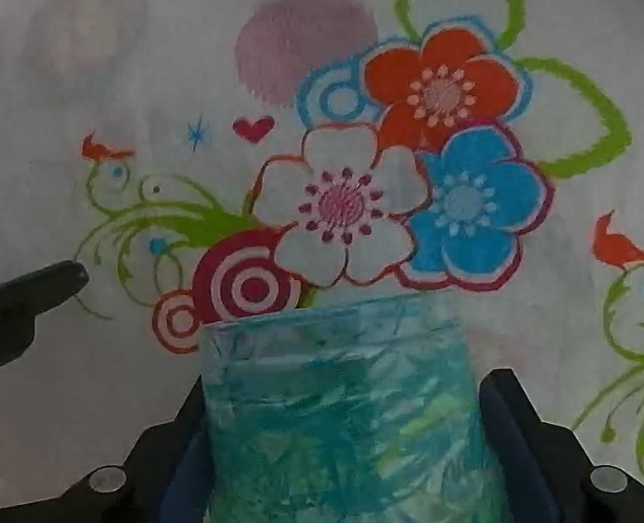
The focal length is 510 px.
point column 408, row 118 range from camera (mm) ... 125
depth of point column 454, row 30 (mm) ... 122
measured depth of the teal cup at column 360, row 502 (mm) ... 80
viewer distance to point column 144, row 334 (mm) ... 134
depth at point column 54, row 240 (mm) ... 135
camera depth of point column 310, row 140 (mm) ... 127
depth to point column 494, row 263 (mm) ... 125
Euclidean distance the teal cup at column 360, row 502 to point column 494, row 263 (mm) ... 72
